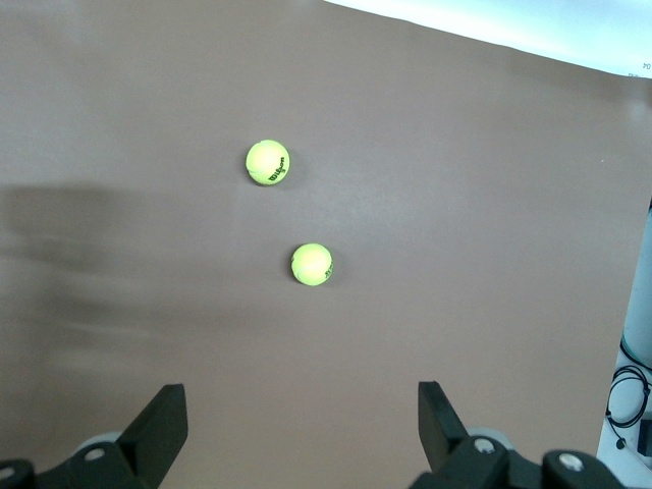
Question: How much jaw opening does the tennis ball at (268, 158) require, in cm?
Answer: It measures about 6.6 centimetres.

Question: How far is the tennis ball at (268, 158) from me, looking through this camera, in cm?
Answer: It's about 59.6 centimetres away.

